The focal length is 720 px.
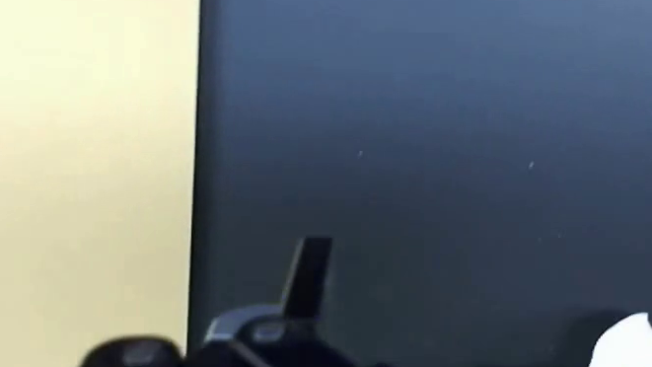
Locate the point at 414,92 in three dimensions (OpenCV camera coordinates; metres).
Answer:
(0.062, -0.063, 0.495)

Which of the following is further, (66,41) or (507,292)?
(507,292)

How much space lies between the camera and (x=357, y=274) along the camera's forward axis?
21.07 inches

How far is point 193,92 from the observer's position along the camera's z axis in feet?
1.641

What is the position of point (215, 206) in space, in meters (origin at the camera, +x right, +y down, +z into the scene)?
(-0.078, 0.017, 0.526)

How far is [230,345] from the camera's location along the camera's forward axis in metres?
0.116

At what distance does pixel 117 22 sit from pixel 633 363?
444mm

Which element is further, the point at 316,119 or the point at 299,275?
the point at 316,119

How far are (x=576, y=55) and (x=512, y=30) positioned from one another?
0.159 feet

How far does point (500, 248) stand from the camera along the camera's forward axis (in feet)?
1.720

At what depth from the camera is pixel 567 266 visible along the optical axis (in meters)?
0.526

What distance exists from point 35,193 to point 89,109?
0.244 ft

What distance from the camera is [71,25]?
49.2 centimetres

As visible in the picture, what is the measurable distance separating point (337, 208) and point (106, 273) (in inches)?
6.87

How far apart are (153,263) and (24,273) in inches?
3.66

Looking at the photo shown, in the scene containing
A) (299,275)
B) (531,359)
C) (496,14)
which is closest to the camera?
(299,275)

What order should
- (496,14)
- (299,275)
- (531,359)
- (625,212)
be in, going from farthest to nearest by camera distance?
(531,359) → (625,212) → (496,14) → (299,275)

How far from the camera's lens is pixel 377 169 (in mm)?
512

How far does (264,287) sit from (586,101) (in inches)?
10.56

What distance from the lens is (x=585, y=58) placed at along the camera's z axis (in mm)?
482

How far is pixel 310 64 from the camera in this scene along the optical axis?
494 mm

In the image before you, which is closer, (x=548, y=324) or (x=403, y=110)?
(x=403, y=110)

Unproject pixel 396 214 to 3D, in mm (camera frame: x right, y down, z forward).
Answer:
(51, 23, 521)
